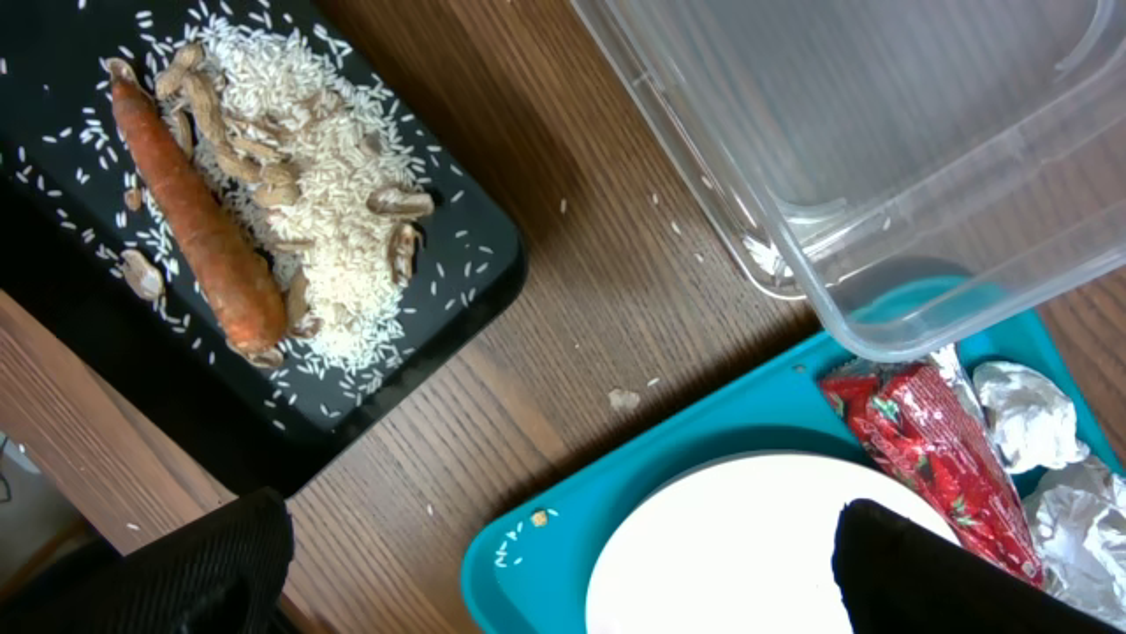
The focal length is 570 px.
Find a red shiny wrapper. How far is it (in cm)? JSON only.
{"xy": [921, 434], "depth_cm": 24.0}
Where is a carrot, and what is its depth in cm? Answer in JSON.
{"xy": [229, 266], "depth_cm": 24.4}
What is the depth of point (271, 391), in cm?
29.2
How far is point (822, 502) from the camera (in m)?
0.277
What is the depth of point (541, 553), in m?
0.306
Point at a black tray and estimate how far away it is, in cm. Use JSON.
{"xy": [284, 439], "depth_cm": 29.6}
